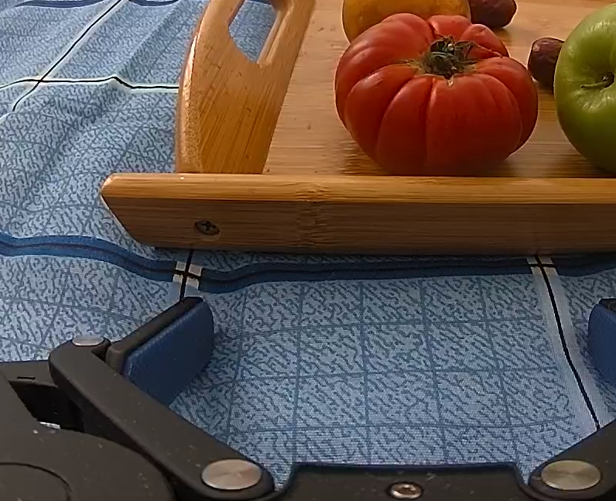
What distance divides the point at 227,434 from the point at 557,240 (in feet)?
0.349

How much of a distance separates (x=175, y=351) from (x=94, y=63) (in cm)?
20.3

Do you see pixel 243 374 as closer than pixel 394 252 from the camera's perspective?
Yes

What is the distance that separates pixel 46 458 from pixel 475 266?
131 mm

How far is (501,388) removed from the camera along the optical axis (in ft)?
0.443

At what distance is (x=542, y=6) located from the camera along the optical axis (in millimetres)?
291

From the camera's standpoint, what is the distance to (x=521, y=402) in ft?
0.430

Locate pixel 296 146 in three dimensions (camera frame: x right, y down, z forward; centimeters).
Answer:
(-0.5, -3.7, 20.4)

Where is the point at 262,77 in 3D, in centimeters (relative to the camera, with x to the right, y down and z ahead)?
(-1.9, -6.9, 22.5)

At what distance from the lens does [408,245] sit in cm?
16.4

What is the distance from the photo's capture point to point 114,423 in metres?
0.077

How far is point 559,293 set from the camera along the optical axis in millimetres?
155

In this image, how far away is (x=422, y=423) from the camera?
130mm

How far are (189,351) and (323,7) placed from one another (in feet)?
0.757

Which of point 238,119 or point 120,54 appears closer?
point 238,119

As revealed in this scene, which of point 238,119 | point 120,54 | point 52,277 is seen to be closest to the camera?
point 52,277

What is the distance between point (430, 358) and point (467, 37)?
0.104 metres

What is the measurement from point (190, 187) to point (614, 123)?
127mm

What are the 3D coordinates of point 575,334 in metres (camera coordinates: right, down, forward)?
(0.071, 0.025, 0.144)

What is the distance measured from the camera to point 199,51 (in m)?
0.200

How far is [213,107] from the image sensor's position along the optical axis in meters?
0.189

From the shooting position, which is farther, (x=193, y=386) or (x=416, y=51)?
(x=416, y=51)

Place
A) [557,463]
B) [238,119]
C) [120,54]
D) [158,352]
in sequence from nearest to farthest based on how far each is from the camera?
[557,463] < [158,352] < [238,119] < [120,54]
